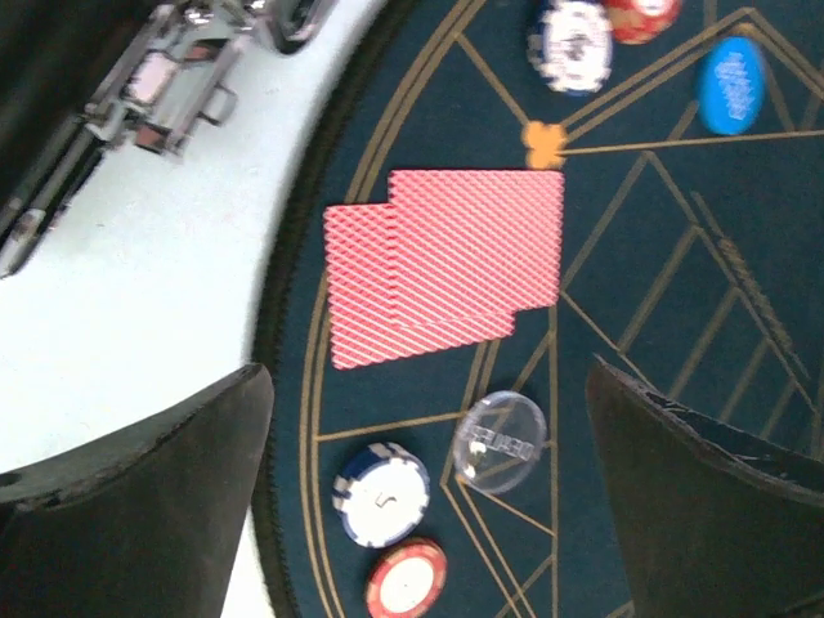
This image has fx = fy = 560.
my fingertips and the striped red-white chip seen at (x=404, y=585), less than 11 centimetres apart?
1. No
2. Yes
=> 1. No
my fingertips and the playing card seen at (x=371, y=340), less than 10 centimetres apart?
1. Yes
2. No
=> 1. Yes
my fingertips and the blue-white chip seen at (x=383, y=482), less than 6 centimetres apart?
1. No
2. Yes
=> 1. No
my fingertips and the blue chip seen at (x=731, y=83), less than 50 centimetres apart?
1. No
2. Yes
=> 2. Yes
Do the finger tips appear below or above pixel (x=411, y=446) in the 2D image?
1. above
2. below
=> 1. above
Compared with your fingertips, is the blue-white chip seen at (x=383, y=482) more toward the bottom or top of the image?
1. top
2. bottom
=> 2. bottom
